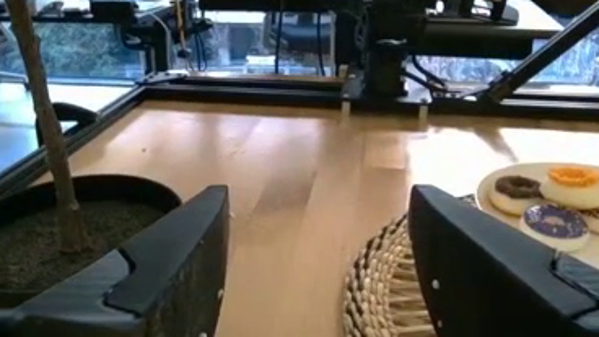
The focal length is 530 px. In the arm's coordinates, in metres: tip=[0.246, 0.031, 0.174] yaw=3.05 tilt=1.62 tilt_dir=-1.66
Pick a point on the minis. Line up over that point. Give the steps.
Minis: at (573, 181)
Spot straight below the gripper: below the image
Gap right in the image: about 0.235 m
Gap up in the image: about 0.296 m
Image right, in the arm's axes = (cos(yaw), sin(yaw)) = (cos(3.05), sin(3.05)) = (-0.996, 0.091)
Image up, in the arm's axes = (-sin(yaw), cos(yaw)) = (-0.091, -0.996)
Move = gap right * image right + gap up * image up = 0.235 * (-0.996, 0.091) + 0.296 * (-0.091, -0.996) = (-0.261, -0.273) m
Target = tip + move = (0.246, 0.031) + (-0.261, -0.273) = (-0.015, -0.242) m
Length of the move = sqrt((-0.261)^2 + (-0.273)^2) = 0.378 m
Lined up before moving (within 0.02 m)? 0.378 >= 0.02, so no
